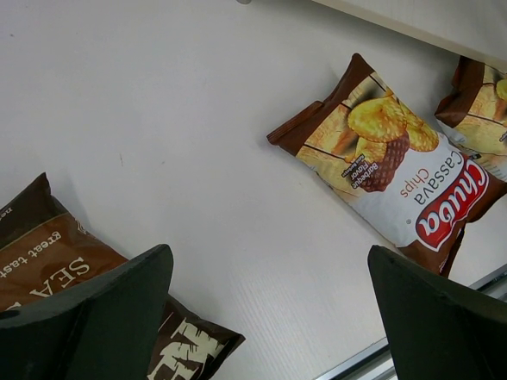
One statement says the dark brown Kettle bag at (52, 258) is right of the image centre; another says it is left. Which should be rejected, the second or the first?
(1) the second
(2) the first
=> 2
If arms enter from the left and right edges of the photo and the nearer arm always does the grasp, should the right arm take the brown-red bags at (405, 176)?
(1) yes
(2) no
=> 1
